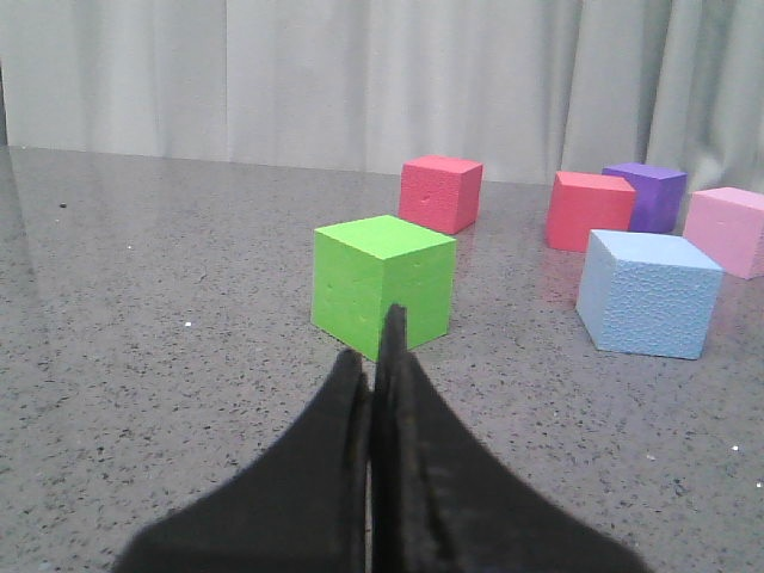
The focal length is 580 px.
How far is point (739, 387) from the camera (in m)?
0.32
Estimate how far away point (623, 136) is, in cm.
75.9
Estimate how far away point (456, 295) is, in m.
0.42
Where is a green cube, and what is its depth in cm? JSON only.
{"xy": [382, 287], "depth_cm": 30.5}
